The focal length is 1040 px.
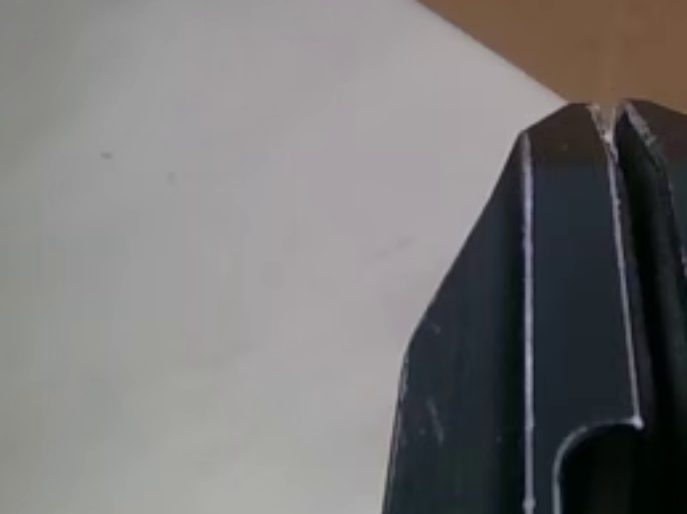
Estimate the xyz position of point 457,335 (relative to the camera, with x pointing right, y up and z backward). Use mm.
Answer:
(7, -5, -67)

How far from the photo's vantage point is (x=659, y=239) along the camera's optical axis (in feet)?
0.231

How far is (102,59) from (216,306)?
0.085 metres

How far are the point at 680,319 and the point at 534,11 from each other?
0.557ft

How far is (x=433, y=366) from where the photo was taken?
0.218ft

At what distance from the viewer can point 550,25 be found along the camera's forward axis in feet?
0.725

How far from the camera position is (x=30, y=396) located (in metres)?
0.255

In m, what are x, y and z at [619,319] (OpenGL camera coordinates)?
(0.017, -0.004, -0.064)

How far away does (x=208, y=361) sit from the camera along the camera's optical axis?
24.9 cm

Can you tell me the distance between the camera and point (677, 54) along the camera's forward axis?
19.6 centimetres

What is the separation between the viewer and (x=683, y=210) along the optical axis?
0.070m

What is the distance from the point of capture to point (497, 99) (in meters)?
0.258

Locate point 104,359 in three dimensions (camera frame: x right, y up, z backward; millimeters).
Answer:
(-54, -22, -255)

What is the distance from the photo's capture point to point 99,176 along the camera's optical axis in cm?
27.8
